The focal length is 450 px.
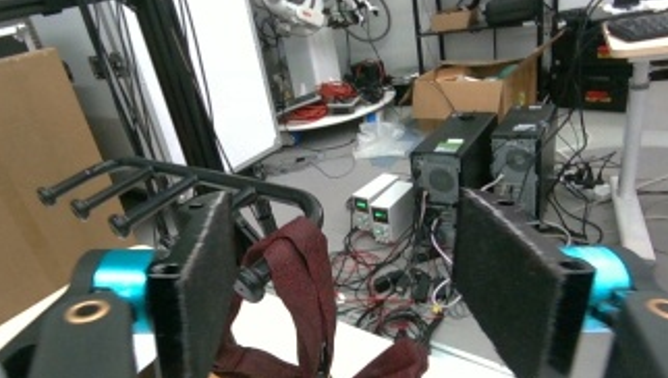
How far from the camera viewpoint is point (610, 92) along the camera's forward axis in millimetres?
2350

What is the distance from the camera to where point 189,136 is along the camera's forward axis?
1.27 meters

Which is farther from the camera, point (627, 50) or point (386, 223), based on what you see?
point (386, 223)

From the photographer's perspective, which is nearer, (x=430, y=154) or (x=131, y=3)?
(x=131, y=3)

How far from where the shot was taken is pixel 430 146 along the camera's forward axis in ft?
4.85

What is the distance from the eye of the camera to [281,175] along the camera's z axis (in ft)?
8.05

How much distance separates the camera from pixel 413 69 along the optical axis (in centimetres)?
329.4

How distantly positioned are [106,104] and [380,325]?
1673mm

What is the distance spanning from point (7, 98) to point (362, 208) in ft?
4.30

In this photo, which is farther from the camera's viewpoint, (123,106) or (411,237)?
(411,237)

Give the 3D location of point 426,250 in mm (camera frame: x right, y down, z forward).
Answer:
(296, 200, 1488)

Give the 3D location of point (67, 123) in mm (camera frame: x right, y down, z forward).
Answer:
(-1024, -252, 1661)

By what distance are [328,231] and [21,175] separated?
1165mm

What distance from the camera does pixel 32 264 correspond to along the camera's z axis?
158.6cm

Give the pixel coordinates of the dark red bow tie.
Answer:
(316,372)

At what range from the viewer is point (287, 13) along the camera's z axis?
100.92 inches

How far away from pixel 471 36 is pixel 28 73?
2.50 m

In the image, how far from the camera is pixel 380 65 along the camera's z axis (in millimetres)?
3157
